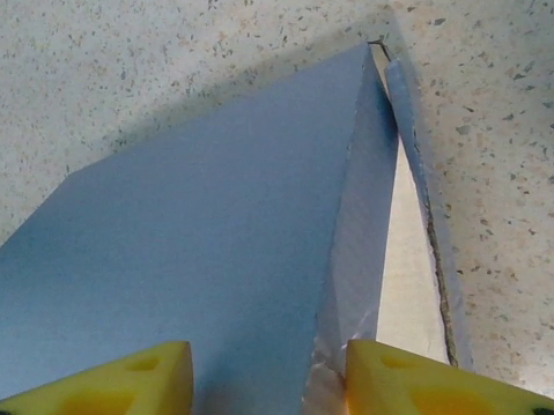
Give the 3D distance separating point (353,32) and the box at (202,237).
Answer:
10.4 centimeters
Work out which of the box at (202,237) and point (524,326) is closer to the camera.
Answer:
the box at (202,237)
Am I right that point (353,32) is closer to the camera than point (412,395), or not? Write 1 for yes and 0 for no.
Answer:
0
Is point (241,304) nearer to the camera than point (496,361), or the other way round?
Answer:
point (241,304)
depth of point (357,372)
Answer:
8.3 centimeters
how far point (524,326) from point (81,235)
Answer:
16.7 centimeters
